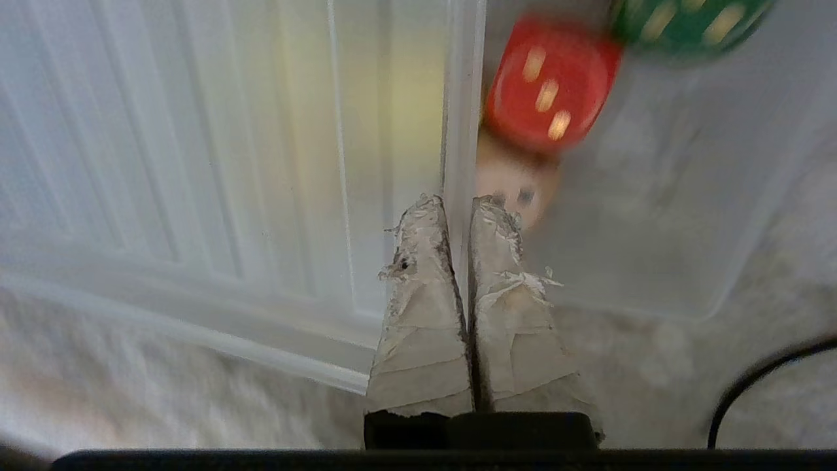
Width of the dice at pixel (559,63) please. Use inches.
The span of the dice at pixel (559,63) from edge to edge is 1.9 in.
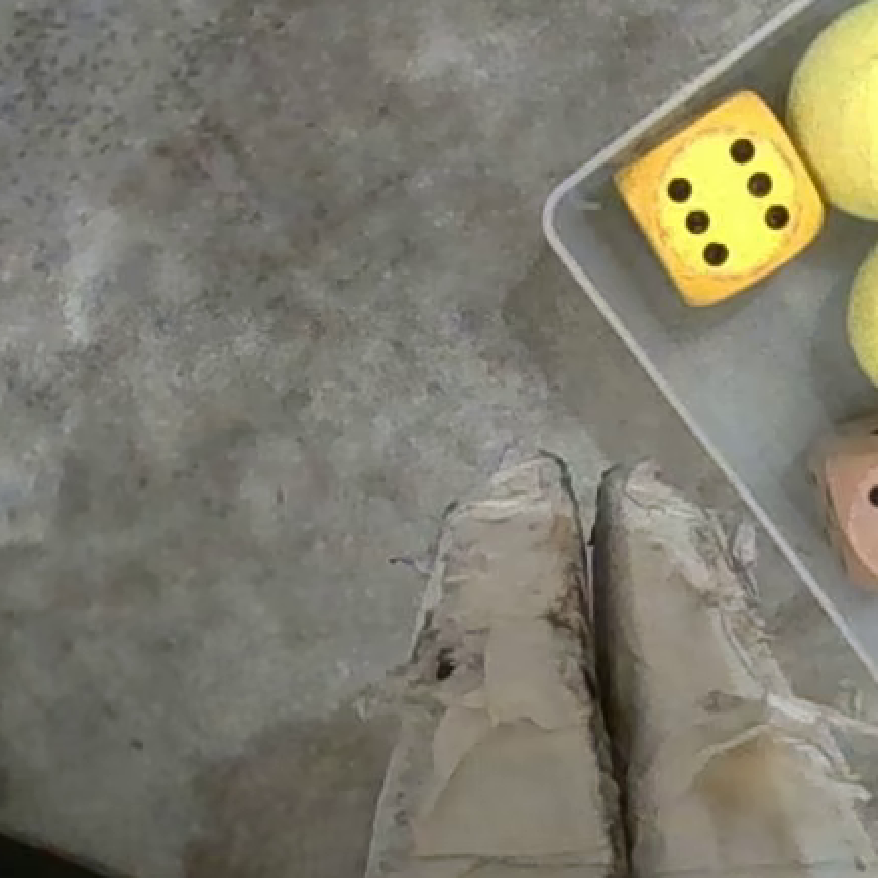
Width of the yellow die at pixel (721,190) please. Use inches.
The span of the yellow die at pixel (721,190) from edge to edge is 1.9 in.
